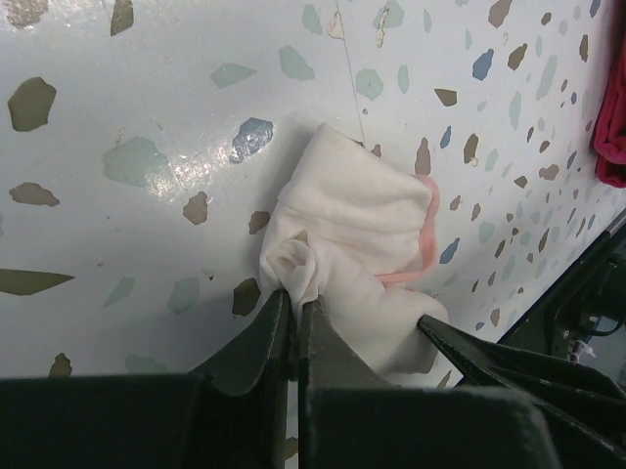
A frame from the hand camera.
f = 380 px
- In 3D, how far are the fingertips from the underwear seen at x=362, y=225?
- around 0.038 meters
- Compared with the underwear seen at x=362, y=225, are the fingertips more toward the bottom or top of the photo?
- bottom
